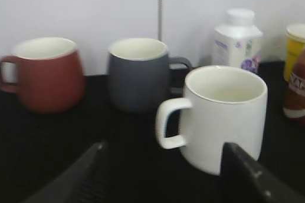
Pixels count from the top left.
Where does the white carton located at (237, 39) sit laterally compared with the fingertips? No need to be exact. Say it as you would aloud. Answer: Right: one hundred eight millimetres
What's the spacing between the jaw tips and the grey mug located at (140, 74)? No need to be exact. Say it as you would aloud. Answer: Two hundred forty-nine millimetres
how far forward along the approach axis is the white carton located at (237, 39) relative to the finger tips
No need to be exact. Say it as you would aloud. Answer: Three hundred eight millimetres
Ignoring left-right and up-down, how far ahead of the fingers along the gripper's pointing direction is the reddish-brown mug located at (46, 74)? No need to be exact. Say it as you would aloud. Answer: Two hundred forty-seven millimetres
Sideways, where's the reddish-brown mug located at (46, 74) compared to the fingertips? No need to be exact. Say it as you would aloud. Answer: Left: one hundred forty-four millimetres
